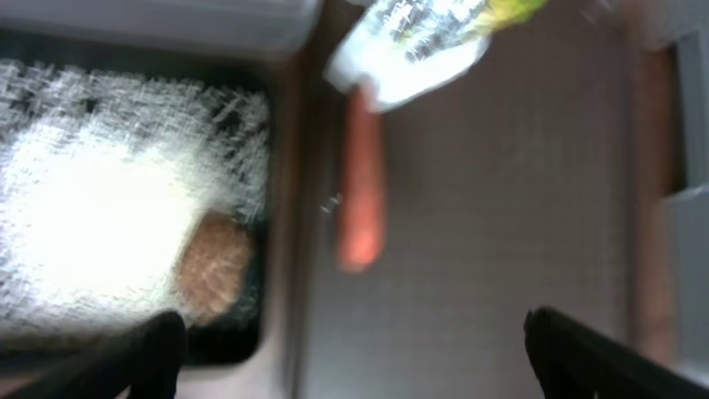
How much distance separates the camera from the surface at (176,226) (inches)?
9.3 inches
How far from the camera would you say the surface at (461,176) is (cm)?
29.0 centimetres
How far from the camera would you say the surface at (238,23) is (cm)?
24.5 centimetres
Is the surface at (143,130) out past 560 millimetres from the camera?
no
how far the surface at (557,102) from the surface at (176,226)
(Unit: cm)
32.6 centimetres
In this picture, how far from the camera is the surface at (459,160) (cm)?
29.1 centimetres
